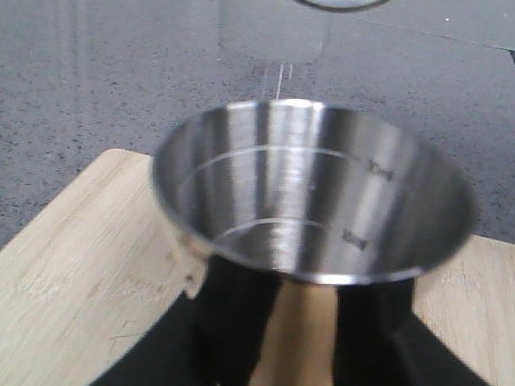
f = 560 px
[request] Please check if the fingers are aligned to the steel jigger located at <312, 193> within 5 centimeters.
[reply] Yes.
